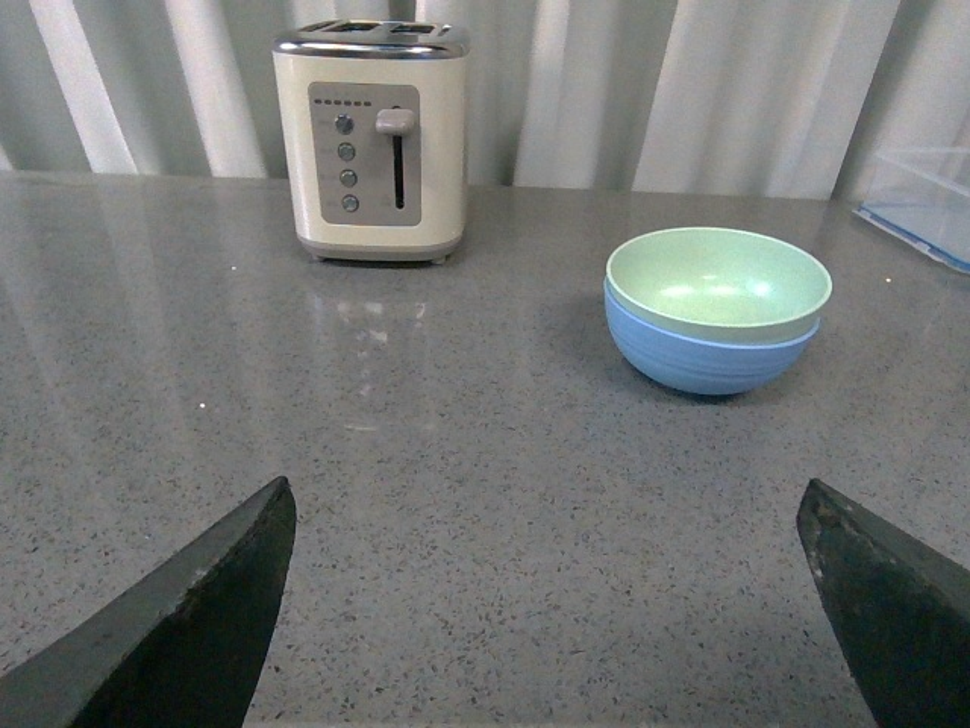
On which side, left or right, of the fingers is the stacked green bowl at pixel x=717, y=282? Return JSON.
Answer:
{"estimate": "right"}
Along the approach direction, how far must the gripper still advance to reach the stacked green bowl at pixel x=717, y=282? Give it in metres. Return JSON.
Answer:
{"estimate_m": 0.339}
